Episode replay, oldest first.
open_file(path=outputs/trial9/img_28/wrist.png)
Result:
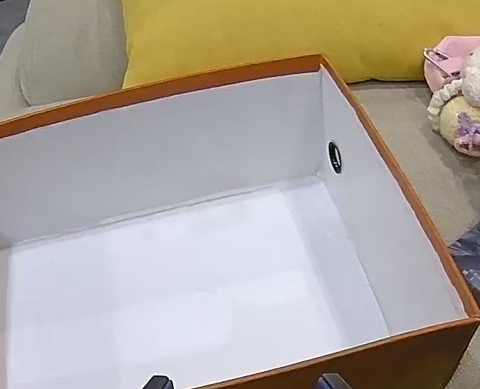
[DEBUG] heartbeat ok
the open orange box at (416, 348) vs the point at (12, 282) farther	The point at (12, 282).
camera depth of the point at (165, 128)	372 mm.
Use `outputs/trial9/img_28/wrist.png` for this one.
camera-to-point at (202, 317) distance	353 mm.
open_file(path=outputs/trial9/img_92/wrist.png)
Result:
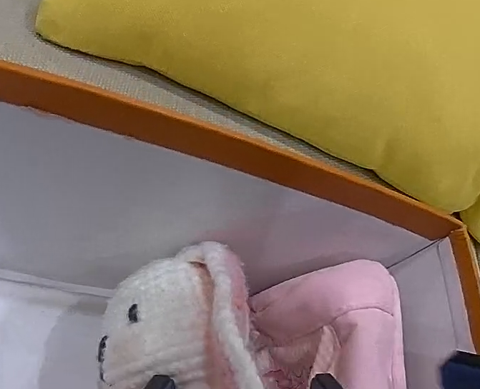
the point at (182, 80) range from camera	353 mm.
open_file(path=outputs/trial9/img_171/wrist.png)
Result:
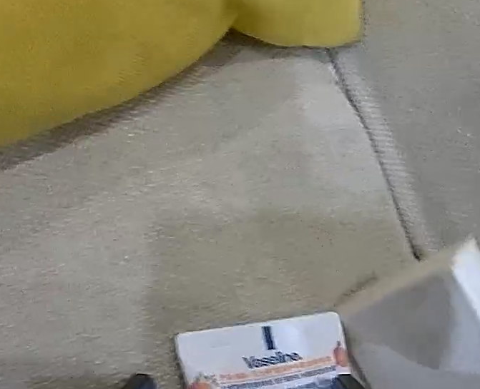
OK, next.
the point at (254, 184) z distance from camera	199 mm.
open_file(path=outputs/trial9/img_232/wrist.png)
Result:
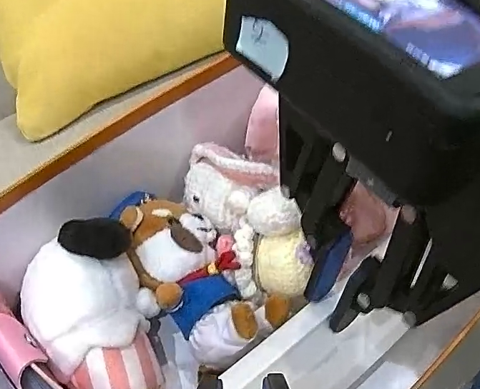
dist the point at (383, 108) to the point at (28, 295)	234 mm.
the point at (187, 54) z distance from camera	493 mm.
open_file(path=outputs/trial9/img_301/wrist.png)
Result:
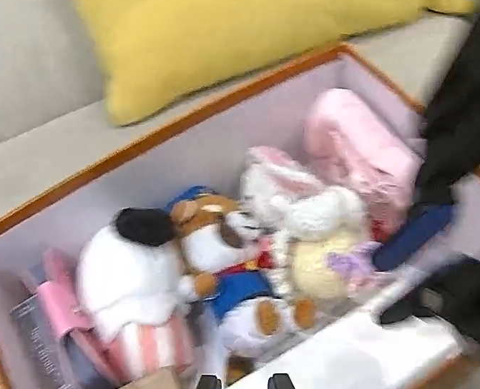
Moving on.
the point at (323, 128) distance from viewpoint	379 mm.
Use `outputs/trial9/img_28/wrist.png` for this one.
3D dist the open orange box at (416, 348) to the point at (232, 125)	217 mm.
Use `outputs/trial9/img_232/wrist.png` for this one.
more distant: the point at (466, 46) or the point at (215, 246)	The point at (215, 246).
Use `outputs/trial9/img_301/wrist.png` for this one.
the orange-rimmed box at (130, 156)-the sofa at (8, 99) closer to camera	The orange-rimmed box.
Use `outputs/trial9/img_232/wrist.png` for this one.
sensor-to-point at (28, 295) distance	285 mm.
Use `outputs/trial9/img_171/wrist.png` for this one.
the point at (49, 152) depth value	179 mm.
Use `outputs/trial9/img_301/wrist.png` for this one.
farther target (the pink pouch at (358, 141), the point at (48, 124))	The point at (48, 124).
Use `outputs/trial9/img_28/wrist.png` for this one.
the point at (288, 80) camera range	363 mm.
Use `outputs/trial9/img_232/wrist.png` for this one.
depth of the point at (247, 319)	298 mm.
